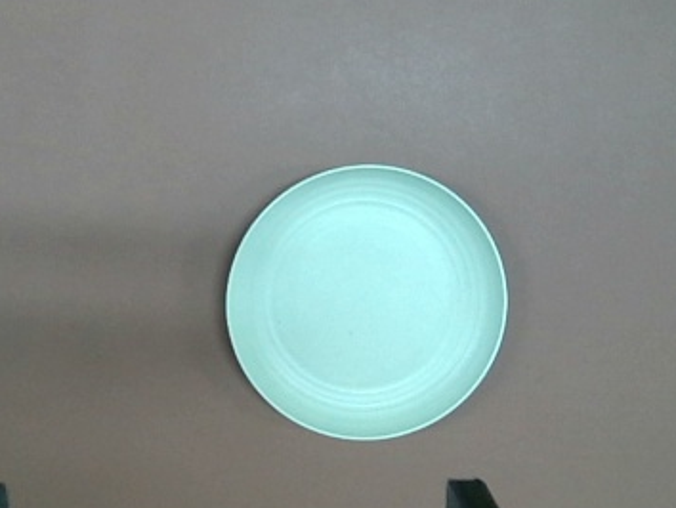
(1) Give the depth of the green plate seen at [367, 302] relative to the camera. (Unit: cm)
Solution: ~61.3 cm
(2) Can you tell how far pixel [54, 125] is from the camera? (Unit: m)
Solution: ~0.580 m
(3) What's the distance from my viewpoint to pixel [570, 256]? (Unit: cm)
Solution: ~62.6 cm
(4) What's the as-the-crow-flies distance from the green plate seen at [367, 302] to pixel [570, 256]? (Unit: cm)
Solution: ~17.1 cm
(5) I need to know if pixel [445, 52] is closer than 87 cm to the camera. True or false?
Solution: true
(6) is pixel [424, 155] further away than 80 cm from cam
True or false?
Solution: false
